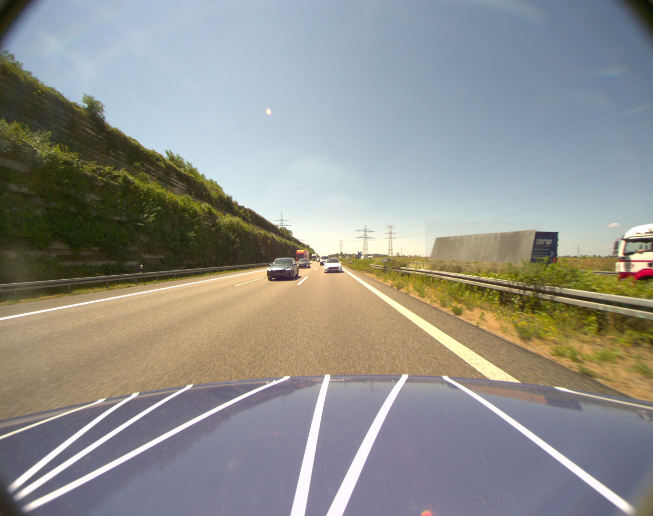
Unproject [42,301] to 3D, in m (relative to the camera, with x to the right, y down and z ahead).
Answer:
(-12.52, 1.81, 10.07)

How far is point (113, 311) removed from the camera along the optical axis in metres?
7.82

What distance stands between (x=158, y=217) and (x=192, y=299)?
1751cm

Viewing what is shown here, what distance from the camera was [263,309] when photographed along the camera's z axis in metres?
7.75

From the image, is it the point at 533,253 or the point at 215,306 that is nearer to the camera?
the point at 215,306

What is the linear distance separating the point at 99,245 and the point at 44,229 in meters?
3.39

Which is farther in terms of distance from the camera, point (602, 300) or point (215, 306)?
point (215, 306)

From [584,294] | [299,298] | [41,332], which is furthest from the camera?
[299,298]

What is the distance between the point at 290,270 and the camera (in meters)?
16.5

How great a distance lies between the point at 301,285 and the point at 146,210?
17.6 metres

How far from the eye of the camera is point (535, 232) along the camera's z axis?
61.4 feet

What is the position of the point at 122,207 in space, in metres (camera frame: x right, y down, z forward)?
(-16.88, -4.33, 18.86)

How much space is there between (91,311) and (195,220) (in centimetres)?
2297

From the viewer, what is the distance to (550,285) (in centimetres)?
501

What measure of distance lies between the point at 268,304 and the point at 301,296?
6.24 ft

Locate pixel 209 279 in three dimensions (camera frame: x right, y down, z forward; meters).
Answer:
(-10.26, 1.65, 19.87)

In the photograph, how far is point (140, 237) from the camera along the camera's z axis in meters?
19.5

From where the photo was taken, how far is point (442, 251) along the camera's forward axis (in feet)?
109

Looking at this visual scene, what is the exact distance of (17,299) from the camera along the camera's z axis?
9.67m

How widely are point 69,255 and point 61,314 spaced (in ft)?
37.1

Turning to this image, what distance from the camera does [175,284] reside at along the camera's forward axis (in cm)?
1610

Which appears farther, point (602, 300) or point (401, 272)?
point (401, 272)

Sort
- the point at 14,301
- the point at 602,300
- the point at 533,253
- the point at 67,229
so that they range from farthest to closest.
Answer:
the point at 533,253, the point at 67,229, the point at 14,301, the point at 602,300
